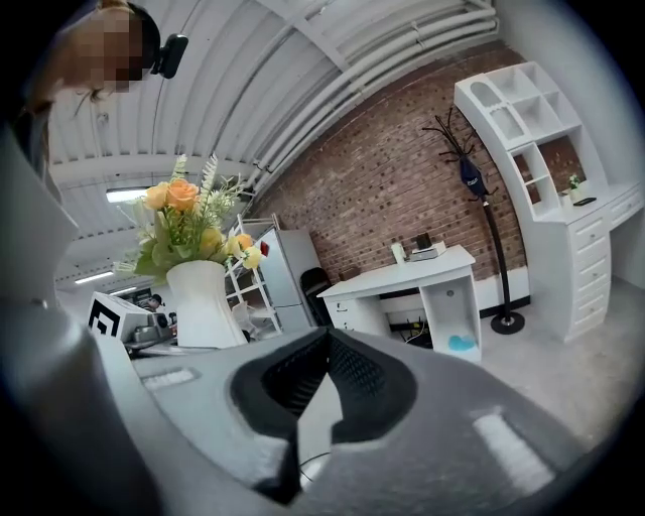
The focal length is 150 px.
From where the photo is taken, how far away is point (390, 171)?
4.393ft

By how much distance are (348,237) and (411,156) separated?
42.64 inches

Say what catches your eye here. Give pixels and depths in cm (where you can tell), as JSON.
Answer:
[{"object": "desk", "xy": [403, 283], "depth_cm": 89.3}, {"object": "vase", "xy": [202, 302]}]

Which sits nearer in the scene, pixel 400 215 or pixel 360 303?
pixel 360 303

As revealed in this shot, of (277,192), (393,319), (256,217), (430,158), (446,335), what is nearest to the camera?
(446,335)

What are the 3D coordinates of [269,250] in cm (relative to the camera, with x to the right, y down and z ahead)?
(-62.6, -6.0, 169.4)

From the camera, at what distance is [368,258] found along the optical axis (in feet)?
5.479

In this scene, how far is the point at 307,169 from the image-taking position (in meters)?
1.937

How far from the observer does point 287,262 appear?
161.4 centimetres

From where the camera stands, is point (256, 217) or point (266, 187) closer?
point (266, 187)

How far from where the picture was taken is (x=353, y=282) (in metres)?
1.431

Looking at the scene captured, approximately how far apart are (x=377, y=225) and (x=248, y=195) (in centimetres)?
230.2

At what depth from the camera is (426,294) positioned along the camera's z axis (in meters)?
0.869

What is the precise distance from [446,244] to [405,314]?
31.70 inches

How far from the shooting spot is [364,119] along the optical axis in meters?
1.341

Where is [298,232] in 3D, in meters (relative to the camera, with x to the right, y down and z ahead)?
(-0.321, -0.297, 1.905)

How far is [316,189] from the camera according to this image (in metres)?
1.908

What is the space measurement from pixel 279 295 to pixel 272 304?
291mm
